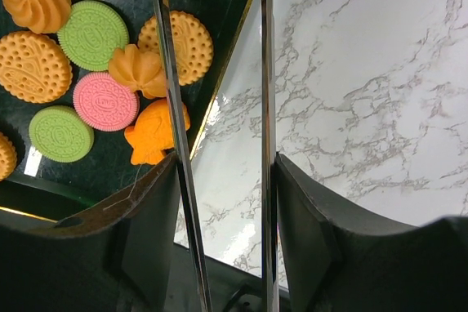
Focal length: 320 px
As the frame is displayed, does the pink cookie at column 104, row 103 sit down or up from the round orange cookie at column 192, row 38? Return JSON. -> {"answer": "down"}
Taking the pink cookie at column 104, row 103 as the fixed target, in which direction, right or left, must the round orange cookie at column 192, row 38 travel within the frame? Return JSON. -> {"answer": "left"}
